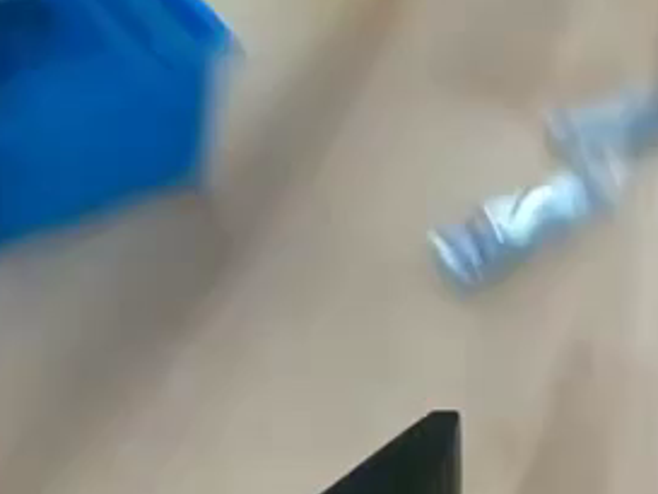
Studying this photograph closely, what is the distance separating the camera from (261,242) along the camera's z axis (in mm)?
274

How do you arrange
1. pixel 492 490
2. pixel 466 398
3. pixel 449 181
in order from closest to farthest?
pixel 492 490 → pixel 466 398 → pixel 449 181

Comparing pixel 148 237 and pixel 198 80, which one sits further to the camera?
pixel 148 237

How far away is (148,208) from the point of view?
0.928 ft

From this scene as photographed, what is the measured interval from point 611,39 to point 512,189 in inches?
4.79

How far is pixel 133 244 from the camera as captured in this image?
0.892 feet

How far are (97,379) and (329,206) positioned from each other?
3.77 inches

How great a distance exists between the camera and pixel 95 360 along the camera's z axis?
0.794ft

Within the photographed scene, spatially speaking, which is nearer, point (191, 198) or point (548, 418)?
point (548, 418)

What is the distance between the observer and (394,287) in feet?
0.86

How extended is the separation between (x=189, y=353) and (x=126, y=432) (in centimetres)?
2.9

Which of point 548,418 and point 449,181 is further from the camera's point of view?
point 449,181

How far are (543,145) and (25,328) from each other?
19.4 cm

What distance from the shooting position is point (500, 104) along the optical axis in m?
0.33

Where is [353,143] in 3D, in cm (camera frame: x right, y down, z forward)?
(1.1, -3.9, 30.7)

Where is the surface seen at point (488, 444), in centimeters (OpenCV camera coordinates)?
(4.6, 5.8, 22.2)

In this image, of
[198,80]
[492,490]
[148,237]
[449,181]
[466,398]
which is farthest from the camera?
[449,181]

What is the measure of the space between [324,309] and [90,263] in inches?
2.89

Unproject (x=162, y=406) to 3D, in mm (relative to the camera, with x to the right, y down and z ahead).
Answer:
(-45, 45, 232)

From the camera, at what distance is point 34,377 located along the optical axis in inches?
9.39

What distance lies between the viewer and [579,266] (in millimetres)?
268

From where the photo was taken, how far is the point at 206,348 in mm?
245

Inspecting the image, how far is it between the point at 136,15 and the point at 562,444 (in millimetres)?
203
